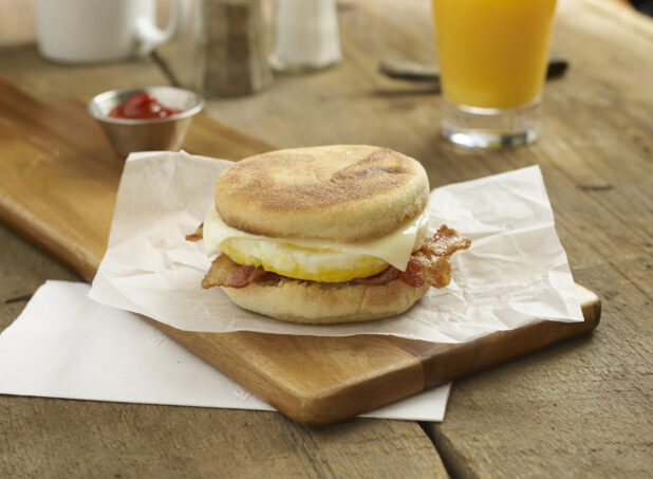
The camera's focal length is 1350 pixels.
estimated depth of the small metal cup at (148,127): 808 mm
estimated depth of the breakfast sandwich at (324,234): 597 mm
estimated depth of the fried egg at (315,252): 604 mm
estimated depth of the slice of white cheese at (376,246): 606 mm
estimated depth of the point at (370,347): 596 mm
